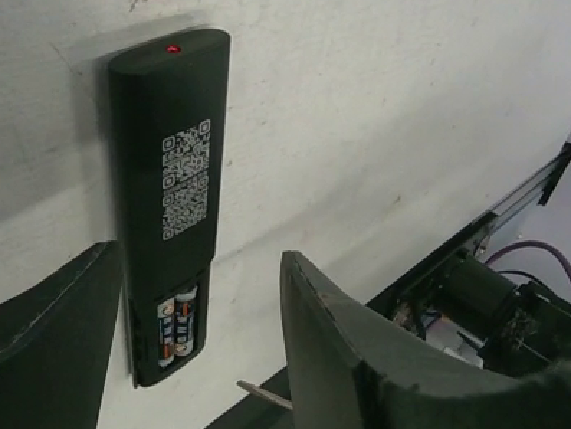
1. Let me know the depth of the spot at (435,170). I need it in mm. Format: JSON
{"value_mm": 404}
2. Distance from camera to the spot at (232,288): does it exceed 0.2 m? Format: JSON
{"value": true}
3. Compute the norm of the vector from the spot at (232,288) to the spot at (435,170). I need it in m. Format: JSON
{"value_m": 0.196}
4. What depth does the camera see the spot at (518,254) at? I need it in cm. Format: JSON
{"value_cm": 84.3}
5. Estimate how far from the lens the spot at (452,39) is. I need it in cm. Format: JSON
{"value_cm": 30.9}
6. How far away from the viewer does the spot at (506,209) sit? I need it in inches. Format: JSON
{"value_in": 26.1}
